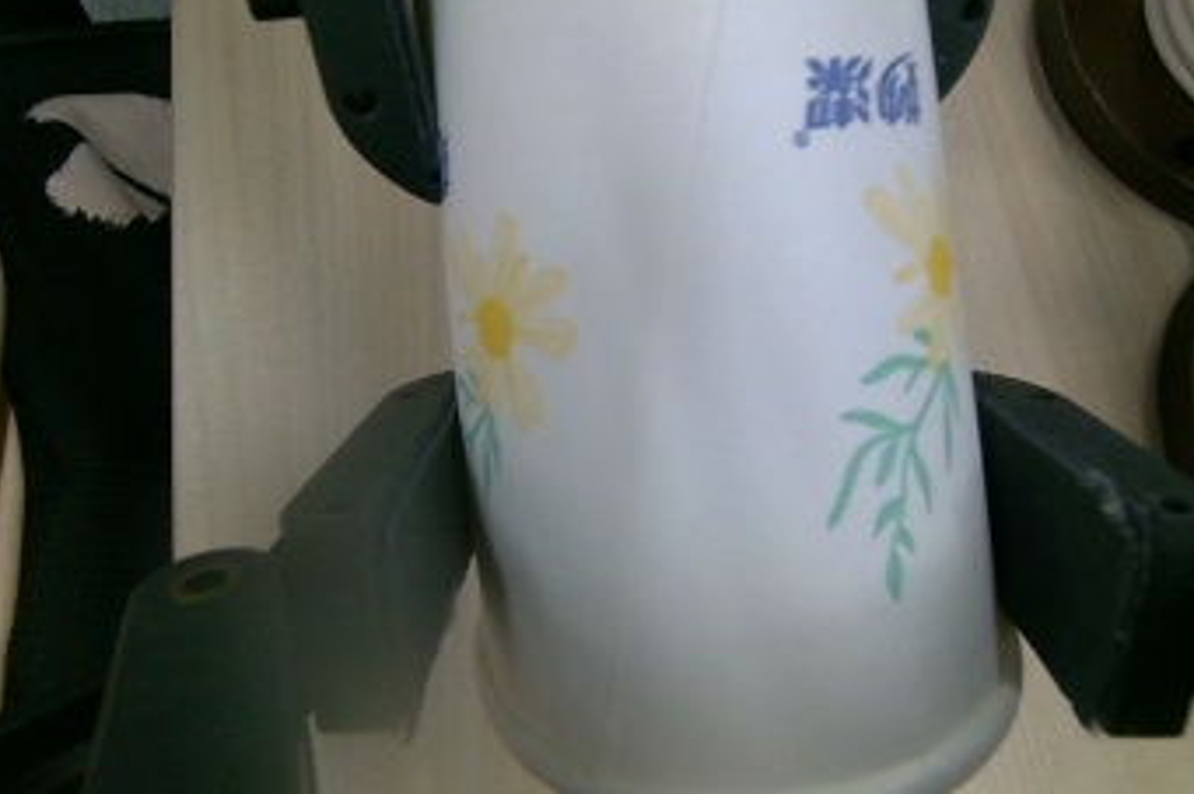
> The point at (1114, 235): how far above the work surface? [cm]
0.0 cm
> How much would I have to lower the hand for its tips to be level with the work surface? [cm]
4.7 cm
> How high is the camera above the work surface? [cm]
15.7 cm
